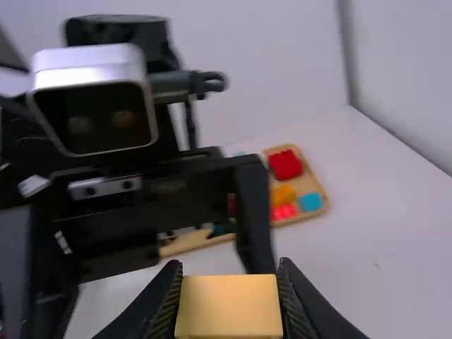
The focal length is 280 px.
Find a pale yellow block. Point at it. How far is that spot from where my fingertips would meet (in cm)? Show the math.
Where the fingertips would meet: pixel (228, 274), depth ≈ 9.5 cm
Pale yellow block: pixel (224, 306), depth ≈ 8.3 cm
Ahead = object depth - fingertip depth = 8.3 - 9.5 = -1.2 cm
Right of the fingertips ≈ -0.1 cm
Down from the fingertips ≈ 0.6 cm
Straight-line distance = √(ahead² + right² + down²) = √((-1.2)² + (-0.1)² + 0.6²) = 1.3 cm
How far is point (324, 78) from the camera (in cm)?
74.0
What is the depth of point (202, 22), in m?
0.650
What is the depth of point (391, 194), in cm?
46.0
